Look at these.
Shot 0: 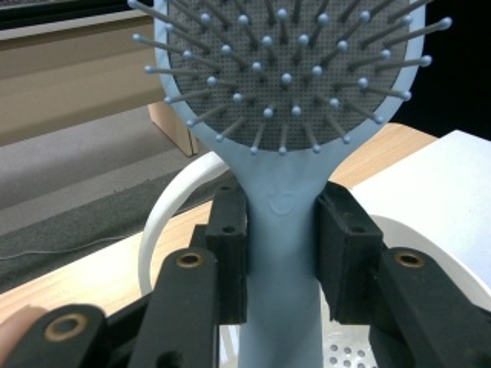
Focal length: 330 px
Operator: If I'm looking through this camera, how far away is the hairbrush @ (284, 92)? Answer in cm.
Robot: 8.3
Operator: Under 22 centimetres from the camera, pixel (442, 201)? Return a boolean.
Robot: false
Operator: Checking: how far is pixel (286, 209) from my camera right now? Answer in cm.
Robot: 9.1
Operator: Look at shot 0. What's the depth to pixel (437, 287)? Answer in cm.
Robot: 6.1
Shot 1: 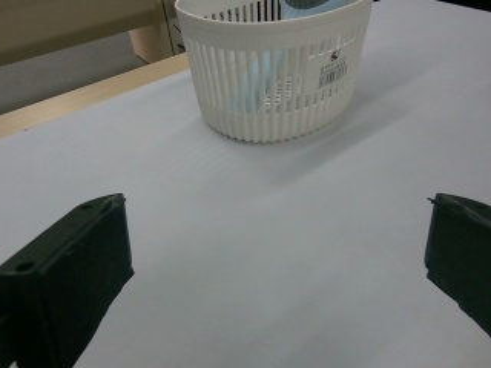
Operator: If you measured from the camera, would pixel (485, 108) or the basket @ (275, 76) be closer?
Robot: basket @ (275, 76)
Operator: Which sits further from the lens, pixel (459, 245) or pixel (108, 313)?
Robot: pixel (108, 313)
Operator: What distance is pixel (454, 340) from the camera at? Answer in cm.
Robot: 16.5
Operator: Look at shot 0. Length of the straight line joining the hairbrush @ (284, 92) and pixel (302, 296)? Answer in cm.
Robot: 5.7
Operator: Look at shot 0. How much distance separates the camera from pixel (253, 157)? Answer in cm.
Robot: 8.8
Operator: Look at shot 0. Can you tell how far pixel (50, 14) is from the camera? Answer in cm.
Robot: 77.4
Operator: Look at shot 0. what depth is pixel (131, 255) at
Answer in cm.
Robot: 33.2
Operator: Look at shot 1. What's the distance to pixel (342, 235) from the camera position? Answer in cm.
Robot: 21.7
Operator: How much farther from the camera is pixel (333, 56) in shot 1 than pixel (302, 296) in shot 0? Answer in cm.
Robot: 14.2
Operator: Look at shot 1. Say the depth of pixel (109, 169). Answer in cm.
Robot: 27.8
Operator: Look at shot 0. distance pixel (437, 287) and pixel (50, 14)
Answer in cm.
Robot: 95.8
